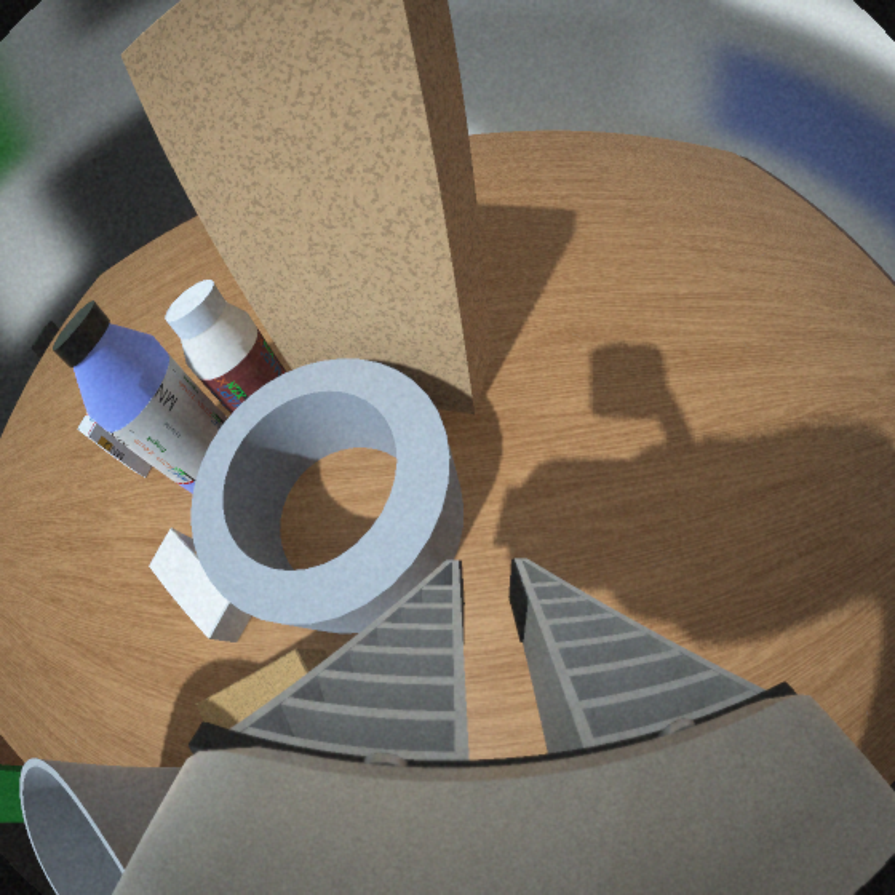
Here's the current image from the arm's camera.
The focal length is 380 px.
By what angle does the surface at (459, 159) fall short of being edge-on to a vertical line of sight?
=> about 0°
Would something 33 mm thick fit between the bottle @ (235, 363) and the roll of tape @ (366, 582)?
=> no
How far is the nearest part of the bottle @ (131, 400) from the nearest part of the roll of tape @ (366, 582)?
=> about 28 mm
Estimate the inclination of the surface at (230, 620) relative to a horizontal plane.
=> about 90°
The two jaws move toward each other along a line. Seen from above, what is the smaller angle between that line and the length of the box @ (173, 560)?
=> about 29°
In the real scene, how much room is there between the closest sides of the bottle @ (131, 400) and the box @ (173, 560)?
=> about 29 mm
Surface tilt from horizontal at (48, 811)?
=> about 85°
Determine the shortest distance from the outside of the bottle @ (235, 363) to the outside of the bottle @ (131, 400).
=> about 4 mm
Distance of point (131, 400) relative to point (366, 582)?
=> about 134 mm
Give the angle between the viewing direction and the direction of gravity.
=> about 31°
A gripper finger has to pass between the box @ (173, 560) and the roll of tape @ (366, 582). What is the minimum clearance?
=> about 6 mm
